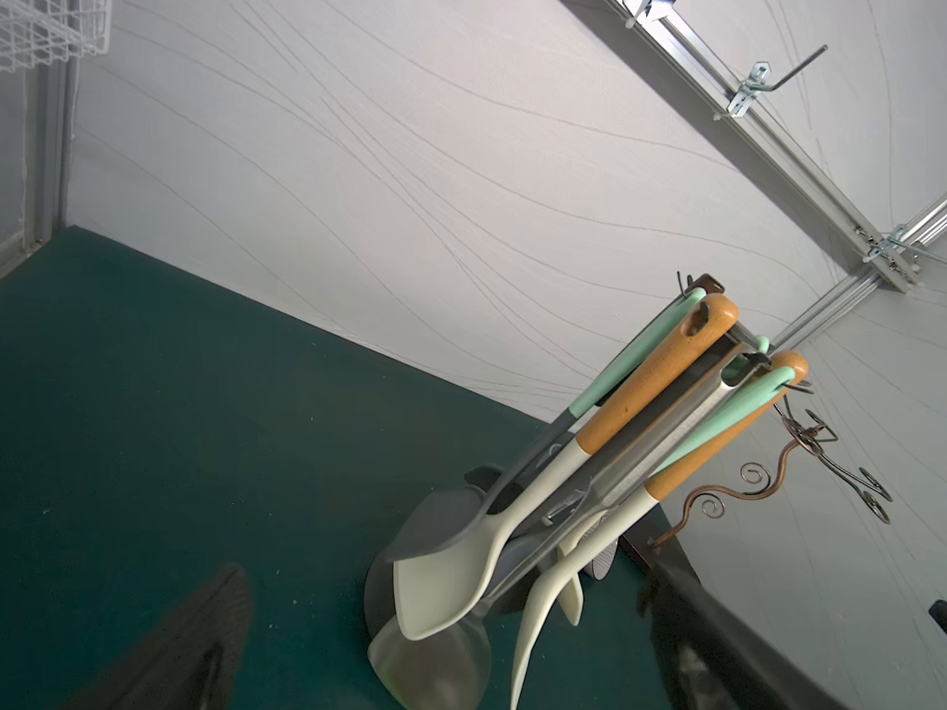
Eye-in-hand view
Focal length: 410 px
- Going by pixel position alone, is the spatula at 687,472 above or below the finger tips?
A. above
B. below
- A
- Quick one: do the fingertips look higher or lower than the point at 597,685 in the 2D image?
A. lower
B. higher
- B
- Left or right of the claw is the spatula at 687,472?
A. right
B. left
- A
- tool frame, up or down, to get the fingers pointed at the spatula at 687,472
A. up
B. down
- B
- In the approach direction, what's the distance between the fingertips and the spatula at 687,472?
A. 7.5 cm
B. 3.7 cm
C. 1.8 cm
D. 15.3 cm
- D
